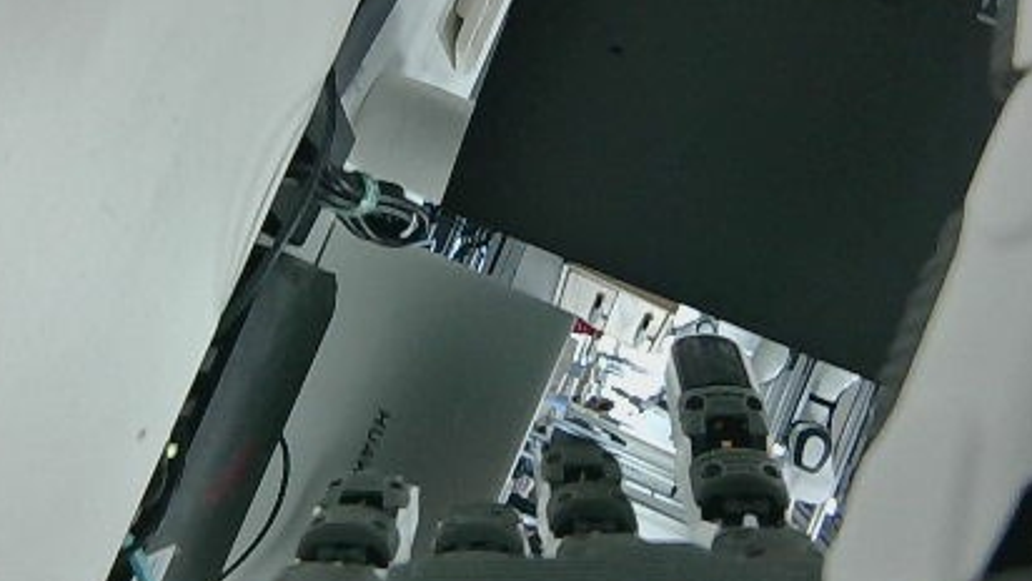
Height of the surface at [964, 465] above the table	0.195m
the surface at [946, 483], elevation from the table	0.195m
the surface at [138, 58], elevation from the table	0.000m
